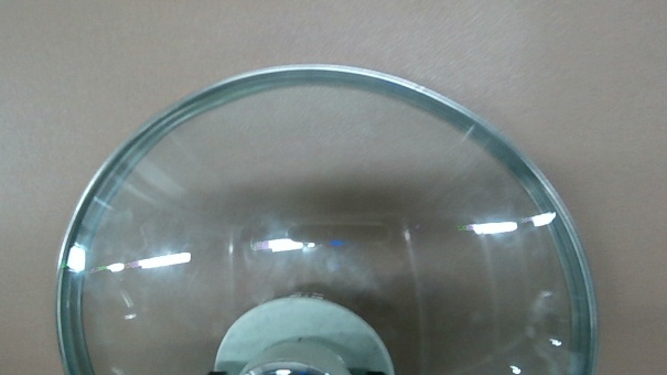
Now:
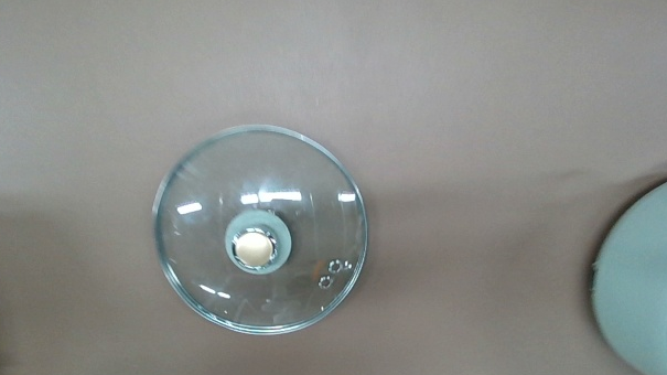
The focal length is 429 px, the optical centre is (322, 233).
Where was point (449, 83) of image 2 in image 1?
out of view
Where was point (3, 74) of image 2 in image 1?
out of view
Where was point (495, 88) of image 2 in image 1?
out of view
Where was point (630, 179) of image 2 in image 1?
out of view
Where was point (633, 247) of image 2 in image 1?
out of view
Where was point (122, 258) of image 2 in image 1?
[14, 374]
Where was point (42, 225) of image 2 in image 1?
out of view
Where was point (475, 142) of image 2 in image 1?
out of view
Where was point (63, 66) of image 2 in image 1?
out of view
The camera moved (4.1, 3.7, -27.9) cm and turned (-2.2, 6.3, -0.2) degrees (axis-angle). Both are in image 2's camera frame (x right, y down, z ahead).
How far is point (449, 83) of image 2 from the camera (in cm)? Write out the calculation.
Match in image 1: out of view, so can't triangulate
Depth by eye ≈ 44.2 cm
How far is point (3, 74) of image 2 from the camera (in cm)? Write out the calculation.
Match in image 1: out of view, so can't triangulate
Depth by eye ≈ 44.2 cm
